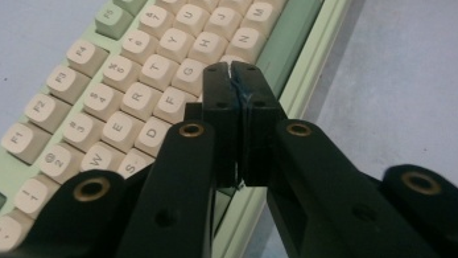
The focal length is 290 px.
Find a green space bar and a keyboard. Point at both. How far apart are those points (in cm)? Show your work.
Green space bar: at (291, 32), depth ≈ 15.0 cm
Keyboard: at (209, 4), depth ≈ 16.9 cm
Offset in the image plane ≈ 4.8 cm
Depth offset = 16.9 - 15.0 = 1.9 cm
Total distance = √(offset in the image plane² + depth offset²) = √(4.8² + 1.9²) = 5.2 cm
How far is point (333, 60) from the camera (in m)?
0.169
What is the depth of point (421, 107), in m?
0.146
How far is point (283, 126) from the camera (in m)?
0.081
